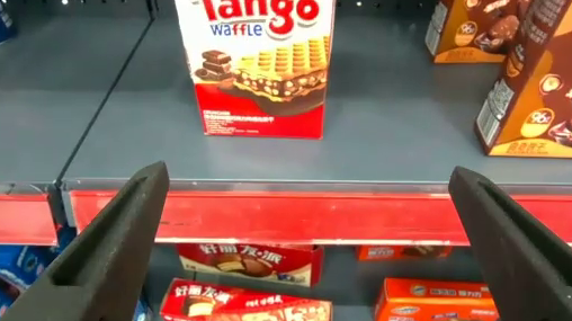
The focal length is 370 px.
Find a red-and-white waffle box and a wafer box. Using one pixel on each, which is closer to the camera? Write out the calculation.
Red-and-white waffle box: at (285, 264), depth ≈ 64.8 cm
Wafer box: at (434, 305), depth ≈ 58.7 cm
Comparison: 58.7 < 64.8
Answer: wafer box
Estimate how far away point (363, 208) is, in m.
0.297
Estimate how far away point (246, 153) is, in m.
0.314
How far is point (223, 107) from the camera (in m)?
0.307
